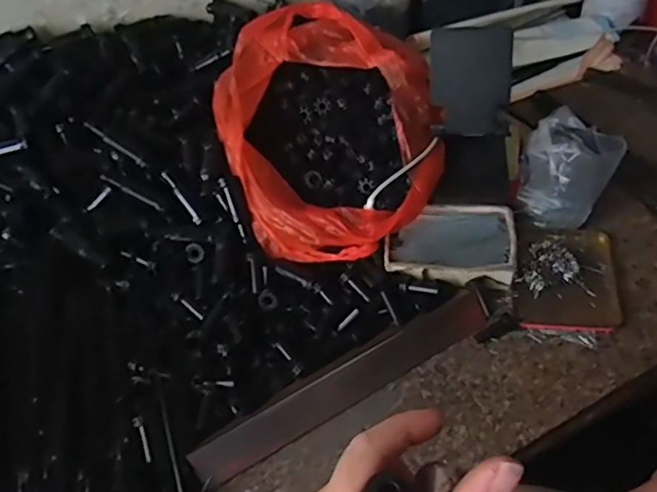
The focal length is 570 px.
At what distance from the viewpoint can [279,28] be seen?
597 mm

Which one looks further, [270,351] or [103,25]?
[103,25]

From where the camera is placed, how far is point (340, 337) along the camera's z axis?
522 millimetres

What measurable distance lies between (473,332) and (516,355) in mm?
46

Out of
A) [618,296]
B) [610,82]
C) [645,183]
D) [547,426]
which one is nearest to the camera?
[547,426]

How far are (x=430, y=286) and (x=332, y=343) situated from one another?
10.9 centimetres

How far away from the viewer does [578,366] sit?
483 millimetres

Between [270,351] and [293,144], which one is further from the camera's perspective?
[293,144]

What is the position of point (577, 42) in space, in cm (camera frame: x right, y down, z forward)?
(35.0, -28.5, 77.5)

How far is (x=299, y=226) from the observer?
0.55 m

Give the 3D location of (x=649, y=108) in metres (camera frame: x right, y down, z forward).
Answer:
(0.407, -0.174, 0.685)

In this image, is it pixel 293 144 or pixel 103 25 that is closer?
pixel 293 144

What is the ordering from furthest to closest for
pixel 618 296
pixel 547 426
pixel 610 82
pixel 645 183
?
pixel 610 82
pixel 645 183
pixel 618 296
pixel 547 426

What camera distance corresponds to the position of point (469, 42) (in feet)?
1.76

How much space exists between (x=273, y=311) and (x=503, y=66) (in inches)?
12.68

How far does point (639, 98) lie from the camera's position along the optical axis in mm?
697

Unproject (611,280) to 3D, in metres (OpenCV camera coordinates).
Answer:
(0.283, 0.035, 0.536)

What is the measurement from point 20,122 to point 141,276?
23.5 cm

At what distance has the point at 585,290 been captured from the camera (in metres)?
0.53

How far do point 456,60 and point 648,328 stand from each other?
31.4cm

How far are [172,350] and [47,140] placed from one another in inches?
11.42

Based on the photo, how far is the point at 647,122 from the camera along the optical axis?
670 mm

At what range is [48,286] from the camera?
0.56 m
